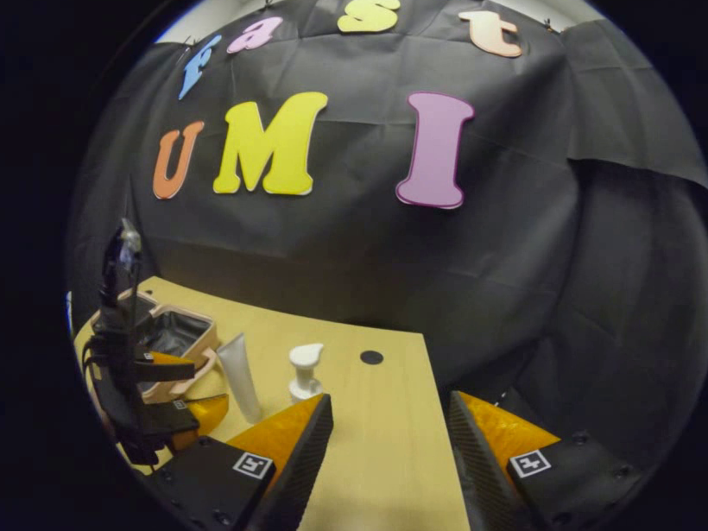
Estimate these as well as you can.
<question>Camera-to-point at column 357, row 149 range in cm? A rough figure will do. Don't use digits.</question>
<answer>sixty-eight centimetres</answer>
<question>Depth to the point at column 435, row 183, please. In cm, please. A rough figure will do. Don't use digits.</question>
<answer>sixty-seven centimetres</answer>
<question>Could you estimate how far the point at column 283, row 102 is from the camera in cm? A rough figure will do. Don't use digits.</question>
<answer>sixty-seven centimetres</answer>
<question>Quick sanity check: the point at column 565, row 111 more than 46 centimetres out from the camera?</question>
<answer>yes</answer>
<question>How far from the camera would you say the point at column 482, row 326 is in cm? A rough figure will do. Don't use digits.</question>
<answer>seventy-eight centimetres</answer>
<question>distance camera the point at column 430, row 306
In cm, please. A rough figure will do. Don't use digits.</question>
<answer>seventy-eight centimetres</answer>
